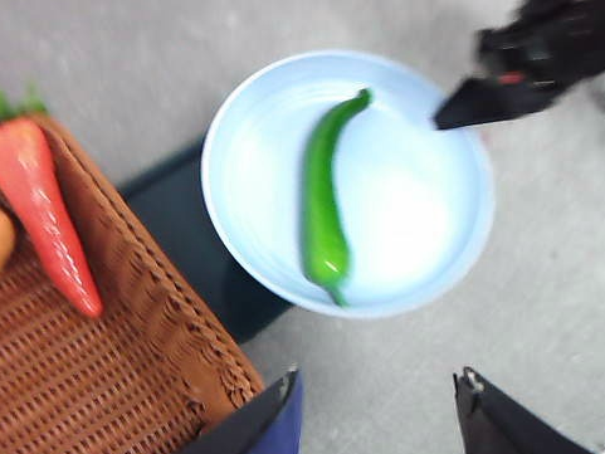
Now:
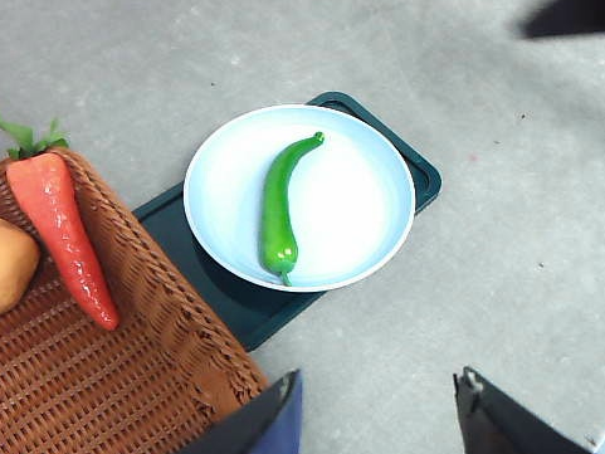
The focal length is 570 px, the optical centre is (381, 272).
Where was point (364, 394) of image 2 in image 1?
[363, 391]
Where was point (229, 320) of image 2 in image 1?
[221, 308]
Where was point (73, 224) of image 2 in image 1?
[52, 201]
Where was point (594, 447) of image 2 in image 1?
[603, 451]
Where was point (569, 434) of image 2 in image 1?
[577, 437]
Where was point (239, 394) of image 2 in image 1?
[231, 393]
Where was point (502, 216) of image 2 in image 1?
[515, 202]
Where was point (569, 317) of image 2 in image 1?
[581, 312]
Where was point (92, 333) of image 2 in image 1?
[74, 321]
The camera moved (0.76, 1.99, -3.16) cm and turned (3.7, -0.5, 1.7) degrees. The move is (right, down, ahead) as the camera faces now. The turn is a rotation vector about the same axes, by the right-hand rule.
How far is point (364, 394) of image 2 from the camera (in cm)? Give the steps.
Match in image 1: (363, 391)
Lens distortion: small
With the camera's turn undone = (363, 391) rotated by (-3.7, 0.5, -1.7) degrees = (372, 430)
Disparity in y = 430 - 394 = 36 px
Pixels from centre = 430 - 272 = 158 px
Depth = (focal length * move down - pixels from centre * move ahead) / disparity = (570 * 1.99 - 158 * (-3.16)) / 36 = (1134.3 - (-499.28)) / 36 = 1633.58 / 36 = 45.4 cm
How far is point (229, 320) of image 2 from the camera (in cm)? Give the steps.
Match in image 1: (221, 308)
Lens distortion: small
With the camera's turn undone = (221, 308) rotated by (-3.7, 0.5, -1.7) degrees = (227, 350)
Disparity in y = 350 - 320 = 30 px
Pixels from centre = 350 - 272 = 78 px
Depth = (focal length * move down - pixels from centre * move ahead) / disparity = (570 * 1.99 - 78 * (-3.16)) / 30 = (1134.3 - (-246.48)) / 30 = 1380.78 / 30 = 46.0 cm
